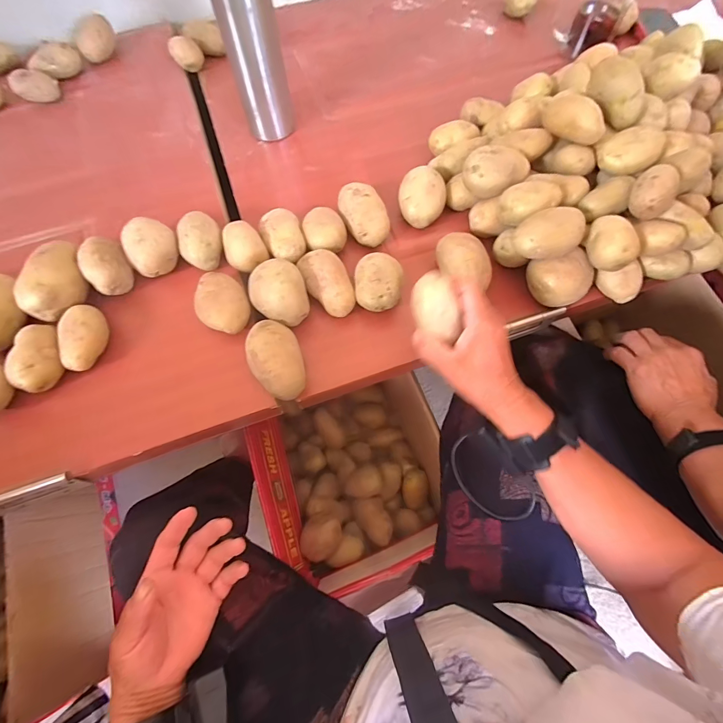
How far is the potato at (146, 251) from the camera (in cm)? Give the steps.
Opposite edges: (148, 217), (148, 278)
Actual size: about 7.3 cm
Size in pixels = 278 - 217 = 61 px
Focal length: about 360 px
Distance from the camera = focal length * actual size / size in pixels = 360 * 7.3 / 61 = 43.1 cm
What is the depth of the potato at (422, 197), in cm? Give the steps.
Opposite edges: (422, 165), (422, 229)
Actual size: about 8.3 cm
Size in pixels = 229 - 165 = 64 px
Distance from the camera = focal length * actual size / size in pixels = 360 * 8.3 / 64 = 46.7 cm
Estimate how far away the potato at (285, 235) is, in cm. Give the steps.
Opposite edges: (272, 209), (296, 262)
Actual size: about 7.3 cm
Size in pixels = sqrt((296 - 272)^2 + (262 - 209)^2) = 58 px
Distance from the camera = focal length * actual size / size in pixels = 360 * 7.3 / 58 = 45.3 cm
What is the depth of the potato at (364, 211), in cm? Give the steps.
Opposite edges: (349, 183), (380, 245)
Actual size: about 9.0 cm
Size in pixels = sqrt((380 - 349)^2 + (245 - 183)^2) = 69 px
Distance from the camera = focal length * actual size / size in pixels = 360 * 9.0 / 69 = 47.0 cm
